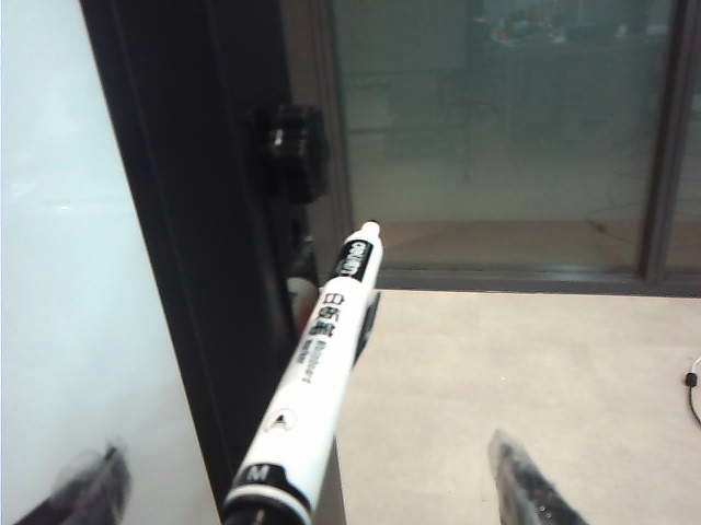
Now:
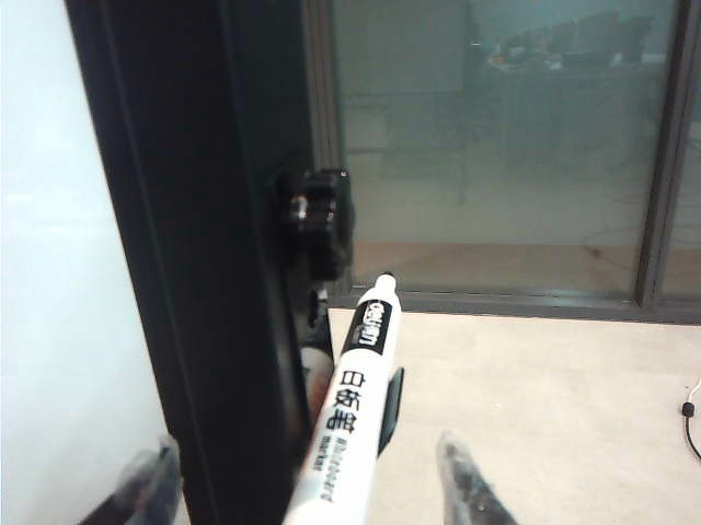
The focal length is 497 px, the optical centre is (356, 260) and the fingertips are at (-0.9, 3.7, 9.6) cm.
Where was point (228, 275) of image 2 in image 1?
[216, 197]
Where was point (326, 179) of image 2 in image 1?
[298, 111]
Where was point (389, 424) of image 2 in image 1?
[365, 334]
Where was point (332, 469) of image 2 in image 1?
[312, 361]
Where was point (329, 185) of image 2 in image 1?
[300, 115]
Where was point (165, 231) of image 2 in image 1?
[162, 159]
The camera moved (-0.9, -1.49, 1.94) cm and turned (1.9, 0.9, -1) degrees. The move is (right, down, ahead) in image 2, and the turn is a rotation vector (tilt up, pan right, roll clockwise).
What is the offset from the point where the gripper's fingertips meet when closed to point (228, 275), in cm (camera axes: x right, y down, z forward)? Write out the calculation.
Match in image 1: (216, 197)
Lens distortion: small
Corrected for the turn = (216, 197) rotated by (-1.9, -0.9, 1) degrees = (209, 211)
Parallax in y = 211 − 275 = -64 px
Pixels from centre = 211 − 260 = -49 px
Depth = (focal length × move down − pixels from centre × move ahead) / parallax = (497 × (-1.49) − (-49) × 1.94) / (-64) = (-740.53 − (-95.06)) / (-64) = -645.47 / (-64) = 10.1 cm
Right of the camera = (x − centre x) × depth / focal length = (228 − 356) × 10.1 / 497 = -2.6 cm
Down from the camera = (y − centre y) × depth / focal length = (275 − 260) × 10.1 / 497 = 0.3 cm
From the fingertips = (right, down, depth) − fingertips = (-2.6, 0.3, 10.1) − (-0.9, 3.7, 9.6) = (-1.7, -3.4, 0.5) cm
Between the fingers? no
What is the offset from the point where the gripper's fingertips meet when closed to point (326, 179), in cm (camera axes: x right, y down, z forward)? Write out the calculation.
Match in image 1: (298, 111)
Lens distortion: small
Corrected for the turn = (298, 111) rotated by (-1.9, -0.9, 1) degrees = (293, 127)
Parallax in y = 127 − 179 = -52 px
Pixels from centre = 127 − 260 = -133 px
Depth = (focal length × move down − pixels from centre × move ahead) / parallax = (497 × (-1.49) − (-133) × 1.94) / (-52) = (-740.53 − (-258.02)) / (-52) = -482.51 / (-52) = 9.3 cm
Right of the camera = (x − centre x) × depth / focal length = (326 − 356) × 9.3 / 497 = -0.6 cm
Down from the camera = (y − centre y) × depth / focal length = (179 − 260) × 9.3 / 497 = -1.5 cm
From the fingertips = (right, down, depth) − fingertips = (-0.6, -1.5, 9.3) − (-0.9, 3.7, 9.6) = (0.3, -5.2, -0.3) cm
Between the fingers? no
